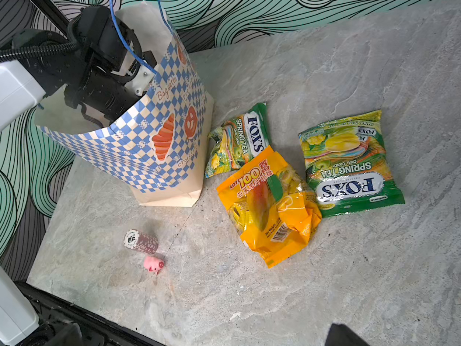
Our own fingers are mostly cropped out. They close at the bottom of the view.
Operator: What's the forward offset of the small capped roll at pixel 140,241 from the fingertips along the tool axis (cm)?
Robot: 35.8
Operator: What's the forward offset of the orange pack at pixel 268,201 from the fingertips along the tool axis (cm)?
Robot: 30.4
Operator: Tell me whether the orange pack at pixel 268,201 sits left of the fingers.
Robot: No
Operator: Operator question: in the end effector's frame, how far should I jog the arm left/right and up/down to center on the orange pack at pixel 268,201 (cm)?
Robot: right 11.2 and down 10.6
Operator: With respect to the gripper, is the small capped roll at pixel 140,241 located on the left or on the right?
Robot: left
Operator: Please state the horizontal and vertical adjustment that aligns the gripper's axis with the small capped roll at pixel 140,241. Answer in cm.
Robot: left 12.5 and down 22.0
